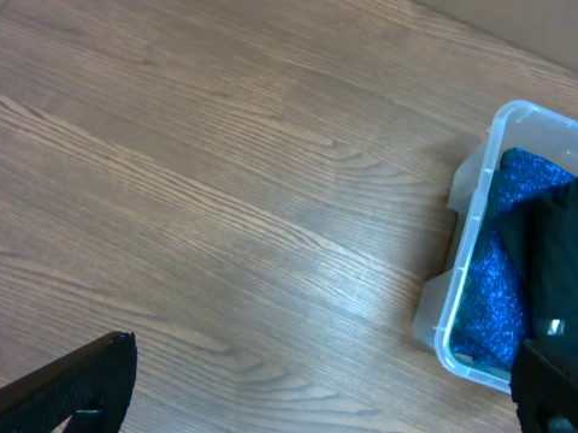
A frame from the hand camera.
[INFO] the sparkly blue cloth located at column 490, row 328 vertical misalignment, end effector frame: down by 0.18 meters
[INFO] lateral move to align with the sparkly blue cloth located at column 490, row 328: right by 0.15 meters
